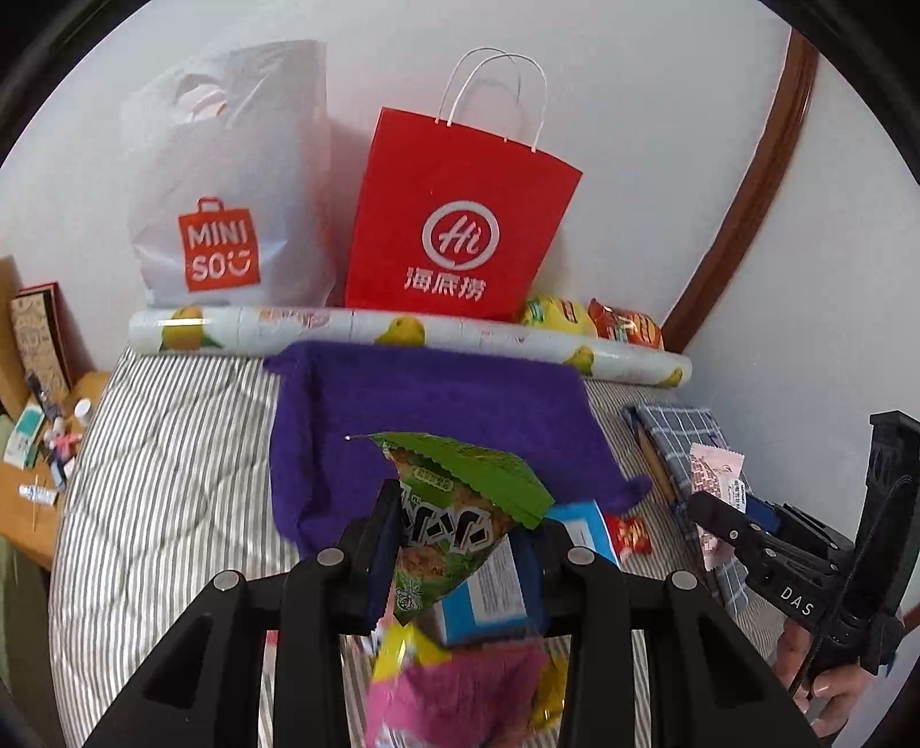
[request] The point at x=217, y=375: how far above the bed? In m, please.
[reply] about 0.000 m
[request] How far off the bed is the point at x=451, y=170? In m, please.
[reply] about 0.225 m
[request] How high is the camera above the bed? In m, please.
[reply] about 0.280 m
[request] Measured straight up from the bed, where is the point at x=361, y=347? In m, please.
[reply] about 0.037 m
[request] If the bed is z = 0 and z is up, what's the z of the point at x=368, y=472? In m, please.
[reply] about 0.000 m
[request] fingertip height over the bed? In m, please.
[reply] about 0.167 m
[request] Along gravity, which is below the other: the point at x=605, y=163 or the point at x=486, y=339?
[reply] the point at x=486, y=339
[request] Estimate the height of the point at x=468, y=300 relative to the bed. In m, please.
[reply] about 0.075 m
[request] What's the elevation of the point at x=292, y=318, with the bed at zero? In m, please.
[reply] about 0.060 m
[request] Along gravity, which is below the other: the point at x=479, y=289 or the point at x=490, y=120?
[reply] the point at x=479, y=289
